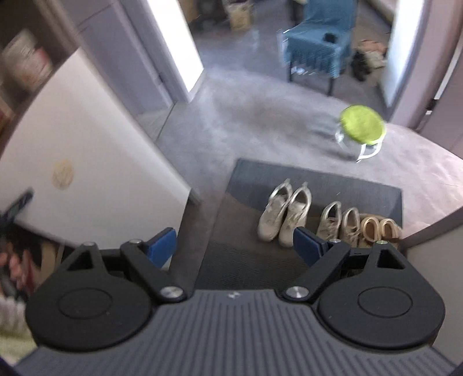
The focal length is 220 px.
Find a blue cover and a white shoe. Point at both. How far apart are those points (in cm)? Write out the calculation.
Blue cover: at (307, 49), depth ≈ 113.2 cm
White shoe: at (270, 221), depth ≈ 96.3 cm
Gap in the image plane ≈ 107.9 cm
Depth gap = 113.2 − 96.3 = 16.9 cm
Distance = √(gap in the image plane² + depth gap²) = √(107.9² + 16.9²) = 109.2 cm
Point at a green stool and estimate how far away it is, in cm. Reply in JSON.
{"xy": [360, 132], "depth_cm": 95.4}
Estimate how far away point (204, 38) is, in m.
2.101
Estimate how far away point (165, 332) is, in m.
0.042
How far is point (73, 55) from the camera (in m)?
0.331
